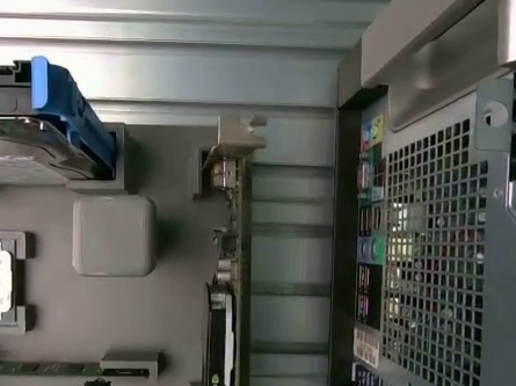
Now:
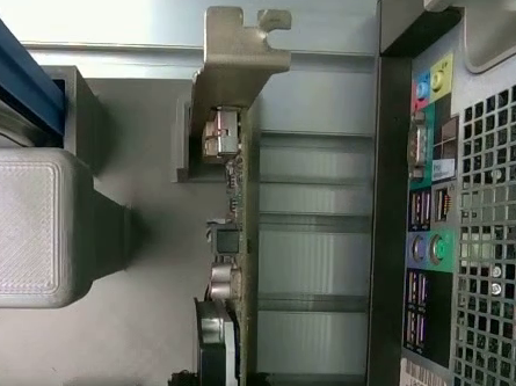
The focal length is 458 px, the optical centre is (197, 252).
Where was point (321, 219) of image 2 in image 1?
[297, 227]
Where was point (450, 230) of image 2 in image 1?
[381, 235]
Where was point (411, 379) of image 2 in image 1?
[359, 342]
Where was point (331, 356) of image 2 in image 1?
[305, 327]
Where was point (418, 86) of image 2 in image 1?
[364, 132]
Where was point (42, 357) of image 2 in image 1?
[92, 328]
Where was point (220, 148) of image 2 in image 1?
[224, 184]
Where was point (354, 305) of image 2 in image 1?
[322, 290]
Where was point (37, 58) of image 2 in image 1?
hidden
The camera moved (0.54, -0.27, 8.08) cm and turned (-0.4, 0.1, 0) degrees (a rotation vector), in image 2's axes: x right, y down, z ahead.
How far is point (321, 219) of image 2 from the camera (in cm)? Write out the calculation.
In image 1: (297, 227)
Lens distortion: small
Without the rotation = (297, 227) rotated by (0.4, -0.1, 0) degrees = (296, 224)
Parallax in x = 296 - 321 = -25 px
Pixels from centre = 296 - 197 = 99 px
Depth = (focal length × move right - pixels from centre × move ahead) / parallax = (458 × 0.54 - 99 × 8.08) / (-25) = (247.32 - 799.92) / (-25) = -552.6 / (-25) = 22.1 cm
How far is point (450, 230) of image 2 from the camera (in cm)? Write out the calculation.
In image 1: (381, 235)
Lens distortion: small
Without the rotation = (381, 235) rotated by (0.4, -0.1, 0) degrees = (380, 232)
Parallax in x = 380 - 450 = -70 px
Pixels from centre = 380 - 197 = 183 px
Depth = (focal length × move right - pixels from centre × move ahead) / parallax = (458 × 0.54 - 183 × 8.08) / (-70) = (247.32 - 1478.64) / (-70) = -1231.32 / (-70) = 17.6 cm
